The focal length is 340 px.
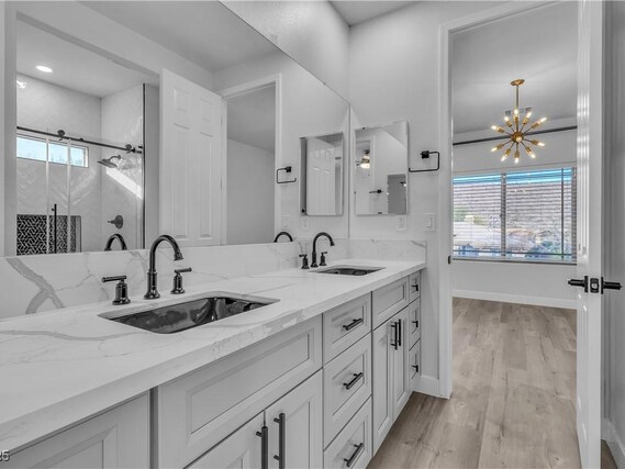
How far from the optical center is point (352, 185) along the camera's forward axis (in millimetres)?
2652

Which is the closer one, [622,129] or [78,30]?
[78,30]

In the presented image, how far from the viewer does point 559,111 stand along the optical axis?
4.58 meters

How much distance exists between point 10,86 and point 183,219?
64 centimetres

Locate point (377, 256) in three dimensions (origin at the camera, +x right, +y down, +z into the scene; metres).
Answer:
(0.47, 0.16, 2.51)

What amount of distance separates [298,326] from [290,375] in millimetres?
135

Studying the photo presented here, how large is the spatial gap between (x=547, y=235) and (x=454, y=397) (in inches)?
151

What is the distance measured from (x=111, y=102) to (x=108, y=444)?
100cm

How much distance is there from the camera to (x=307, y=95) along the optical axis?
2178mm

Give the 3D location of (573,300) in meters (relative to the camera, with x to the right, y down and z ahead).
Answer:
(3.55, 0.90, 4.75)

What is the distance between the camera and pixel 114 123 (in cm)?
108

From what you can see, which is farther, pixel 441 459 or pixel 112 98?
pixel 441 459

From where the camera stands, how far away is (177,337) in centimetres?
70

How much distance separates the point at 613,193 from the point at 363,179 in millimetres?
1417

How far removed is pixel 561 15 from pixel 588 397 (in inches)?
108

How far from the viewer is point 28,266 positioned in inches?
34.3

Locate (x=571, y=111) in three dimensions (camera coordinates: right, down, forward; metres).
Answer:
(3.38, -1.61, 4.57)

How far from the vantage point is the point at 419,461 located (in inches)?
63.5

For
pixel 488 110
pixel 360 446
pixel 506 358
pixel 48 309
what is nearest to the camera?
pixel 48 309

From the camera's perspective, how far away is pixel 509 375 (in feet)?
8.52

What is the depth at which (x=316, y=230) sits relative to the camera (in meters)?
2.34

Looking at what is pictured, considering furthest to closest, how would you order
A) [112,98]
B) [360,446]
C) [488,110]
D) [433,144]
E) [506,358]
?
[488,110] → [506,358] → [433,144] → [360,446] → [112,98]
